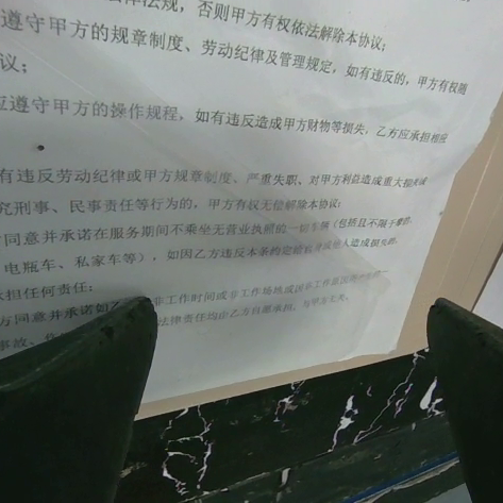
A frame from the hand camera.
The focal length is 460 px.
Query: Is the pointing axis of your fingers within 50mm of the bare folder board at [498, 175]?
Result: no
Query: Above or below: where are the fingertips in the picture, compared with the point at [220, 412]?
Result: above
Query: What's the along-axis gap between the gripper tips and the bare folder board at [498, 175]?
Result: around 7.0cm
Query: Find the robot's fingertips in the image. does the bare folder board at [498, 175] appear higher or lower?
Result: higher
